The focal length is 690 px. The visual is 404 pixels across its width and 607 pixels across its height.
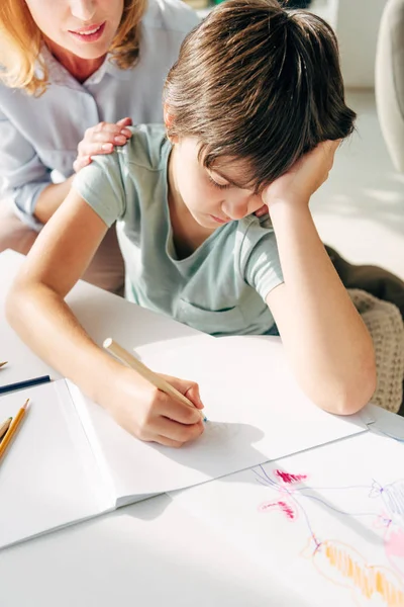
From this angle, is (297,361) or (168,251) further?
(168,251)

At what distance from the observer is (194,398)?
26.6 inches

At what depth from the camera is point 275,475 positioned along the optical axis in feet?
2.03

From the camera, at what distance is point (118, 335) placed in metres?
0.82

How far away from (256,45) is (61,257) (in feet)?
1.16

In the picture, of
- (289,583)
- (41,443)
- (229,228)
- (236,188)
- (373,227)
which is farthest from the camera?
(373,227)

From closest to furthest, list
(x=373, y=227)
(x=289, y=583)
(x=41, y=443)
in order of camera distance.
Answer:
(x=289, y=583), (x=41, y=443), (x=373, y=227)

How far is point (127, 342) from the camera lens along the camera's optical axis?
0.80m

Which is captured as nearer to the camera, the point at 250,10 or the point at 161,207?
the point at 250,10

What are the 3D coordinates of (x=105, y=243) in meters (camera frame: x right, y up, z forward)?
(-0.18, 0.11, 1.32)

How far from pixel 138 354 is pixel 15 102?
636 millimetres

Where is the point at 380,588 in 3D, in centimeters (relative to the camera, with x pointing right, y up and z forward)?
(13, -21, 52)

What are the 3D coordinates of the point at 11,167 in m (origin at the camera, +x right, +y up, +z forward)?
(-0.36, 0.26, 1.32)

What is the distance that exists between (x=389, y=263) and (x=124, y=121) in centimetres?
129

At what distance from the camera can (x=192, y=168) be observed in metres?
0.81

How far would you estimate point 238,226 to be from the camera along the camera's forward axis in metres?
0.93

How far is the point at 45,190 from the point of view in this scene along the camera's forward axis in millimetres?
1262

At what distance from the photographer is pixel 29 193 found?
1.28 m

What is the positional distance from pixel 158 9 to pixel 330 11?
239 centimetres

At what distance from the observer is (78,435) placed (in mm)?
667

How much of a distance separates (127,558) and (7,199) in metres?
0.94

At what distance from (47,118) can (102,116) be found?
0.10 m
